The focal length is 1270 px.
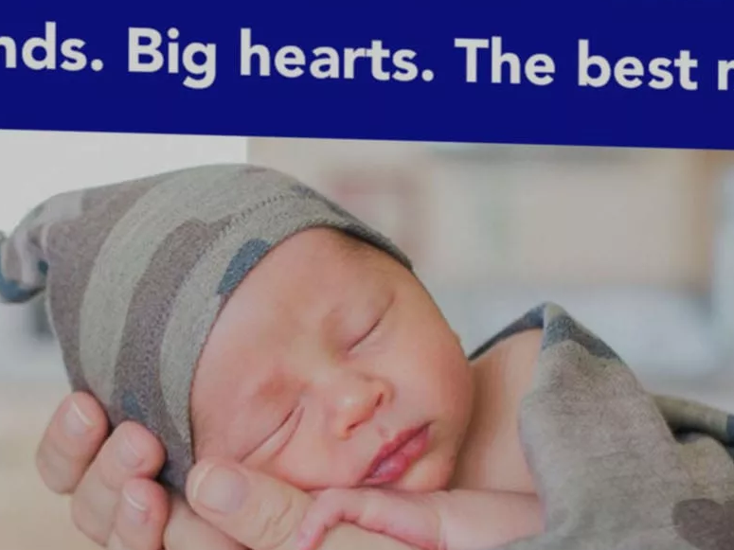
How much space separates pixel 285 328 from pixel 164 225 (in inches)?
11.1

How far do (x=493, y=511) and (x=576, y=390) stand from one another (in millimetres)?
262

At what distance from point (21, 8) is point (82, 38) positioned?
121mm

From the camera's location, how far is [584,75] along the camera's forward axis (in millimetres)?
2370

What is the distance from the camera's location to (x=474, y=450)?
89.2 inches

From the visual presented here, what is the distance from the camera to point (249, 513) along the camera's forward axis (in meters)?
2.18

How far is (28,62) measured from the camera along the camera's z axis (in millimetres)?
2278

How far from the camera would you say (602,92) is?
237cm

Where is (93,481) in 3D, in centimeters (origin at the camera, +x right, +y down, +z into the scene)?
(-49, 37, 222)

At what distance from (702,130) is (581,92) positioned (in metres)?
0.23

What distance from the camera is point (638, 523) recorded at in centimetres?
221

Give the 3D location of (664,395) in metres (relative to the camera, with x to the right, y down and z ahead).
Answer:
(0.54, 0.22, 2.33)

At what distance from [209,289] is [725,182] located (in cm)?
97

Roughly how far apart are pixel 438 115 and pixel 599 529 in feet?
2.61

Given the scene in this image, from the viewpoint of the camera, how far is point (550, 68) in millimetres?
2364

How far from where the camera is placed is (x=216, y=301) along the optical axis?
7.18ft

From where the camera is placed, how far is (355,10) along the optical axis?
2.34m

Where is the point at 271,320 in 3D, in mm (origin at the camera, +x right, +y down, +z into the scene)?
(-167, 80, 2202)
